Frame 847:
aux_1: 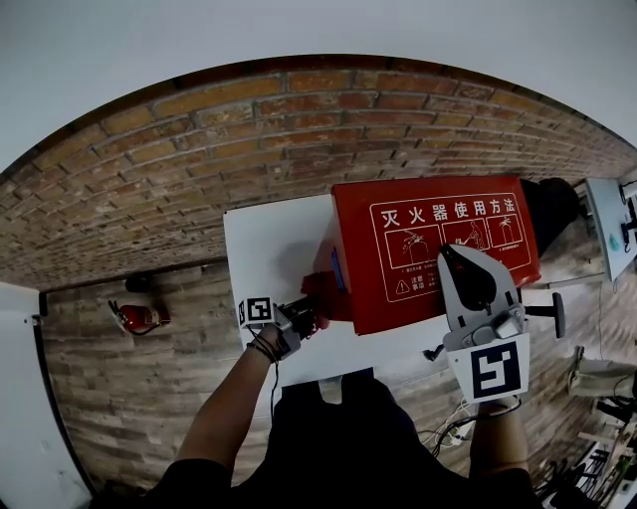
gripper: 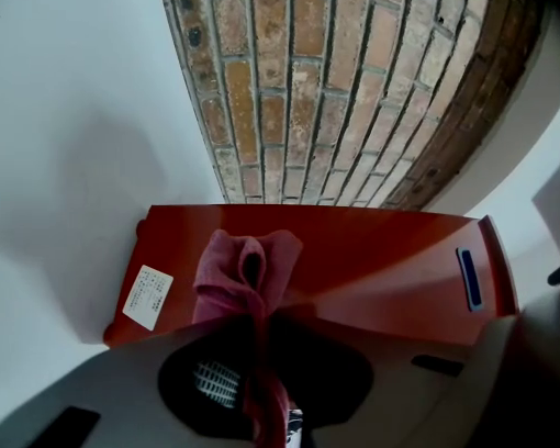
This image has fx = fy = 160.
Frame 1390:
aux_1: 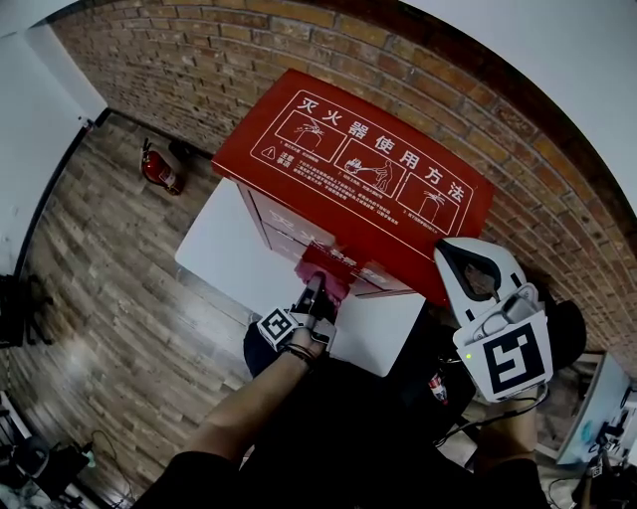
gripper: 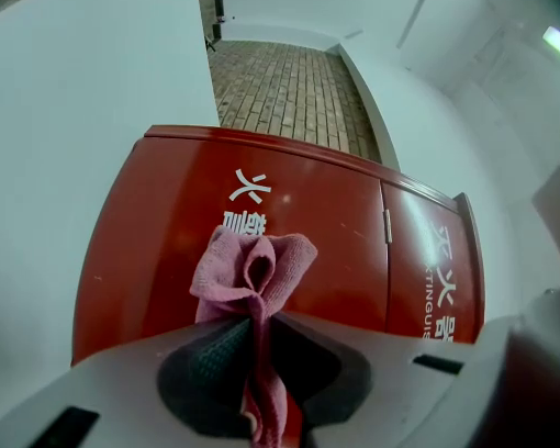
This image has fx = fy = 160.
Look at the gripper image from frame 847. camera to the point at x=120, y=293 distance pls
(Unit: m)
Around 0.110 meters.
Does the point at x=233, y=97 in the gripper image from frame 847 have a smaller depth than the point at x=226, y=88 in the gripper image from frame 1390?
Yes.
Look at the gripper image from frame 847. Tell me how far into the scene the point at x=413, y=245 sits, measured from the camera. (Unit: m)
Around 0.160 meters.
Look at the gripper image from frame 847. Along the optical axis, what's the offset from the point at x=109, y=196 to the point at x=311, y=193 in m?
Around 0.389 meters.
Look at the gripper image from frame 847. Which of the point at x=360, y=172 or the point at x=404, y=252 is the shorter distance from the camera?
The point at x=404, y=252.
